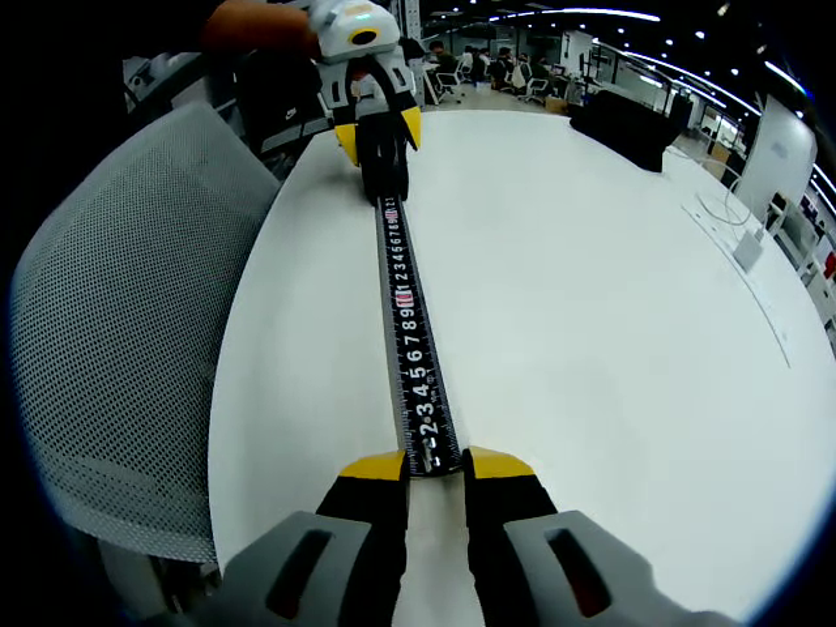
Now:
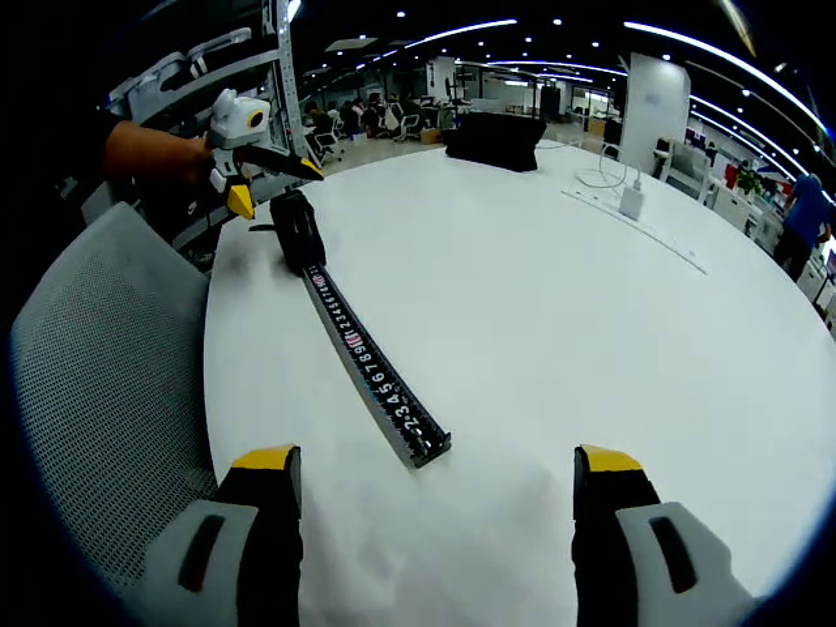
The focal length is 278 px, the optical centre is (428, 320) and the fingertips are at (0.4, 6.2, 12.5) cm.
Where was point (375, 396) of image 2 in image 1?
[402, 378]
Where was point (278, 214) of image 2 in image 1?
[364, 132]
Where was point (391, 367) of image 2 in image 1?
[433, 350]
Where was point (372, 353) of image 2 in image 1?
[419, 323]
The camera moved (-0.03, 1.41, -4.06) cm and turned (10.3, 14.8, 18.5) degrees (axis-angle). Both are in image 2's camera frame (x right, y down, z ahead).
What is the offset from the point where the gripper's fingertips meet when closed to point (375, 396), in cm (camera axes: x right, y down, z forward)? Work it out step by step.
In image 1: (402, 378)
Lens distortion: small
Corrected for the turn = (402, 378) rotated by (-10.3, -14.8, -18.5) degrees = (355, 455)
Shift in y = 455 - 396 = 59 px
Pixels from centre = 455 - 320 = 135 px
Depth = (focal length * move down - pixels from centre * move ahead) / shift = (278 * 1.41 - 135 * (-4.06)) / 59 = (391.98 - (-548.1)) / 59 = 940.08 / 59 = 15.9 cm
Right of the camera: about -3.1 cm
Down from the camera: about 4.5 cm
From the fingertips = (right, down, depth) - fingertips = (-3.1, 4.5, 15.9) - (0.4, 6.2, 12.5) = (-3.5, -1.7, 3.4) cm
Is that point where the fingertips would close? no
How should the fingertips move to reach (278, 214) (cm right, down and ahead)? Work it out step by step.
In image 1: (364, 132)
Lens distortion: too large to triangulate
Depth by eye: about 24.7 cm
Right of the camera: about -15.7 cm
Down from the camera: about -11.2 cm
From the fingertips = (right, down, depth) - fingertips = (-15.7, -11.2, 24.7) - (0.4, 6.2, 12.5) = (-16.1, -17.4, 12.2) cm
Is that point where the fingertips would close? no
